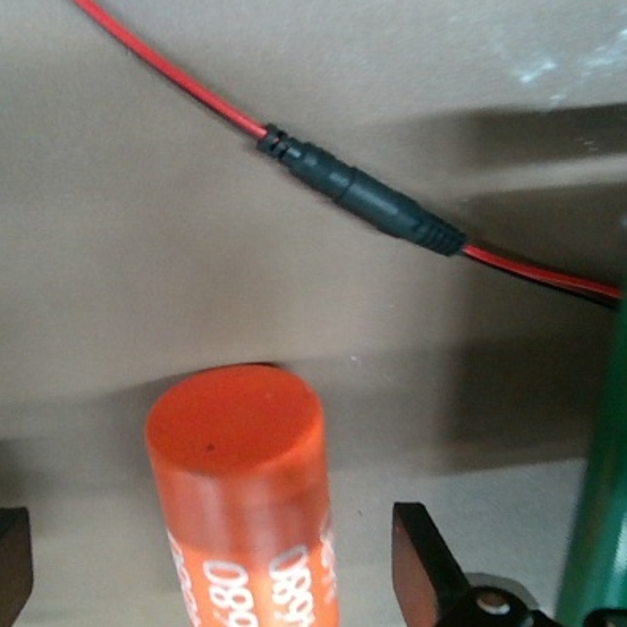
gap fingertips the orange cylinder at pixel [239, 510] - 2.2 centimeters
